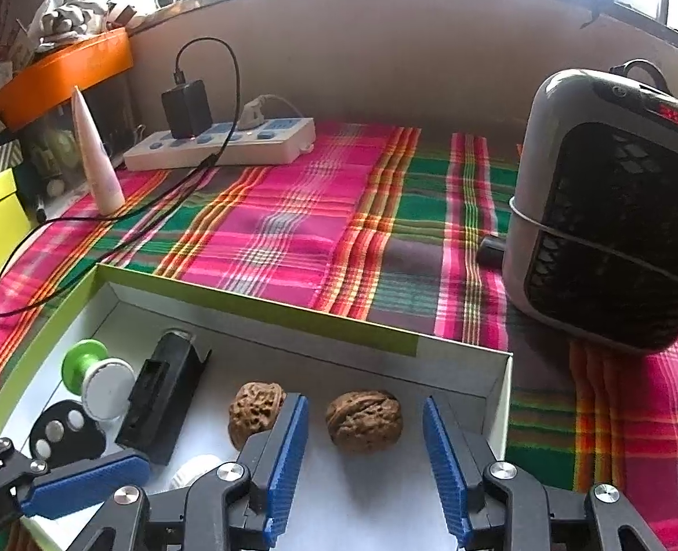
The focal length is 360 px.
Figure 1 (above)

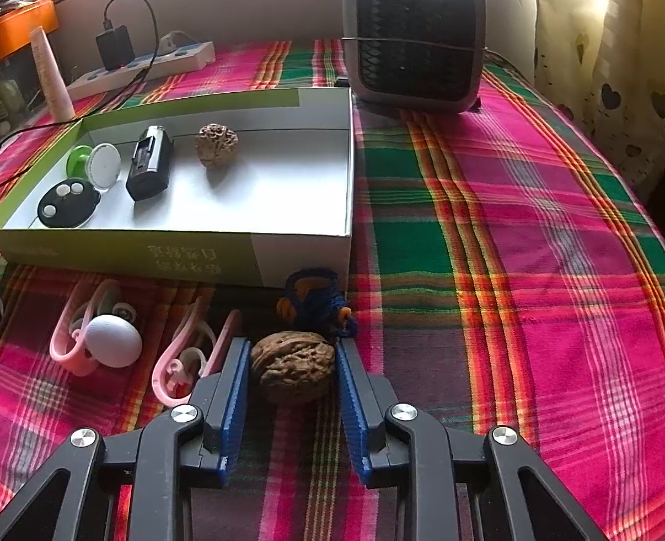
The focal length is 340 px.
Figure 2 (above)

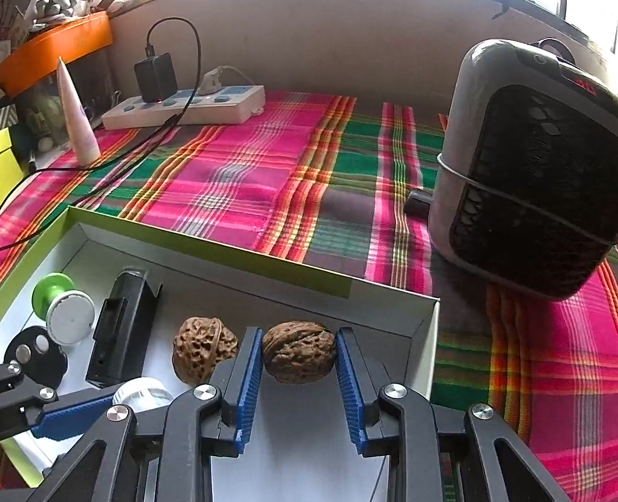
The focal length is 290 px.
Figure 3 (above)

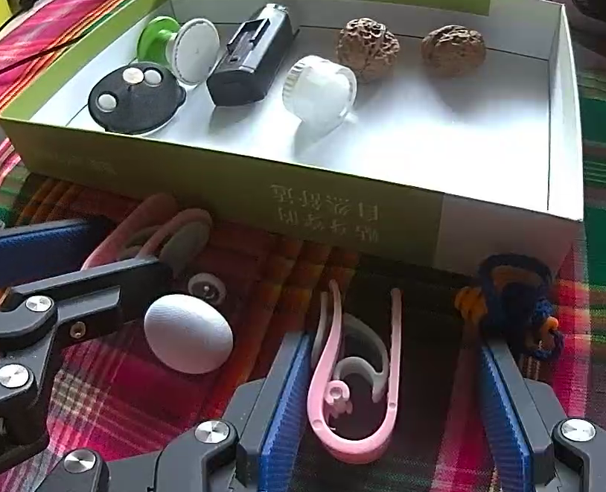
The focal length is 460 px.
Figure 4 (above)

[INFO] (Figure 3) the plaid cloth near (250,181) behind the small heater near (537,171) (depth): 4.8 in.
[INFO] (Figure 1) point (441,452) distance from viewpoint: 3.4 in.
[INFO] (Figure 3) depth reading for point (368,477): 3.6 in.
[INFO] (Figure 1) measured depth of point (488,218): 9.7 in.
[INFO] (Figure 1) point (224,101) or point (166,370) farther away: Point (224,101).
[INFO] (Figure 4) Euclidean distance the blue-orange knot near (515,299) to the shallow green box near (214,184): 3.8 in.
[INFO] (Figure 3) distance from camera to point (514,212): 4.5 in.
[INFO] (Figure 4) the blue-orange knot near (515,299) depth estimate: 4.4 in.
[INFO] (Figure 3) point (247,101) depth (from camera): 11.8 in.
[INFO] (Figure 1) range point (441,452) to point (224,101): 21.2 in.
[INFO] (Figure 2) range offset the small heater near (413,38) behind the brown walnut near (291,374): 4.2 in.
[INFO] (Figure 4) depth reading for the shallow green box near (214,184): 5.7 in.
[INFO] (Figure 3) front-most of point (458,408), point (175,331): Point (458,408).
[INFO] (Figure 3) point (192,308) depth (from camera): 5.7 in.
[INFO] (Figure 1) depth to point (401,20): 13.9 in.
